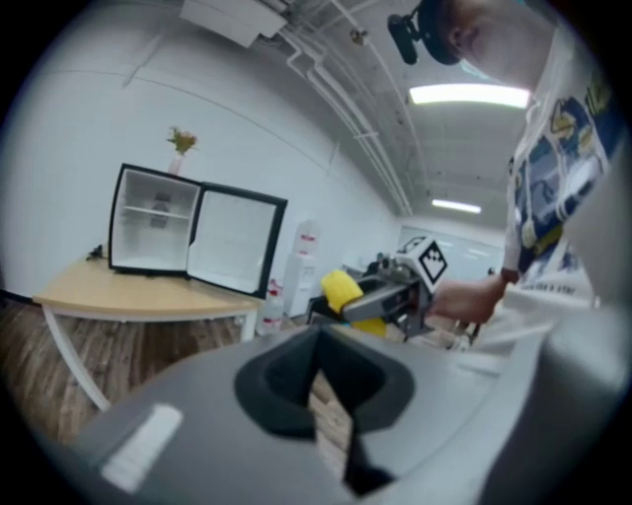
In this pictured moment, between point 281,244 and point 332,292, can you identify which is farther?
point 281,244

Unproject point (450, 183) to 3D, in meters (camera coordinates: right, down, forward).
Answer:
(3.494, -1.831, 3.001)

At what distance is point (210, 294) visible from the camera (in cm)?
57.7

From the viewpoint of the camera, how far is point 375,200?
3622 millimetres

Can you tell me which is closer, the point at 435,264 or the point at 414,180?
the point at 435,264

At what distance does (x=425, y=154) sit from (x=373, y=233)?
229.7 cm

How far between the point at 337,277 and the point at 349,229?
2824mm

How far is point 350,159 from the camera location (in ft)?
8.468

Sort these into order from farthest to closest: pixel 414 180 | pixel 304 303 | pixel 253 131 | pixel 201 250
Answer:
pixel 414 180 > pixel 304 303 > pixel 253 131 > pixel 201 250

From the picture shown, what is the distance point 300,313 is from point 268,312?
2.315ft

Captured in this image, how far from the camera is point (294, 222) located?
1.957 meters

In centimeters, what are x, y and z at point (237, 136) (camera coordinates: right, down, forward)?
(-85.4, -119.5, 118.2)

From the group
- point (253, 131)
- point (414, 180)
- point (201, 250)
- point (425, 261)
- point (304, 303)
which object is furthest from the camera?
point (414, 180)

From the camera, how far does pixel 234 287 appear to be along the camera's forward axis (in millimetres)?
575

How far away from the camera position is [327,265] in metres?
2.641

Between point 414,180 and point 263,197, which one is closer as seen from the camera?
point 263,197

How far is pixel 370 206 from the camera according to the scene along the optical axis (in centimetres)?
347.4

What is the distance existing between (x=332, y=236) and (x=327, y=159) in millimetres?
1303

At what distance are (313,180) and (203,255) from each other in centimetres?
188.9

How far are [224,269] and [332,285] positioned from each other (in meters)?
0.583

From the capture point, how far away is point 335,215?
100.81 inches

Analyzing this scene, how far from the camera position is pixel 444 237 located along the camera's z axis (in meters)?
3.704

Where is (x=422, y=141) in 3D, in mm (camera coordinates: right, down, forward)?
(2013, -2194, 2180)
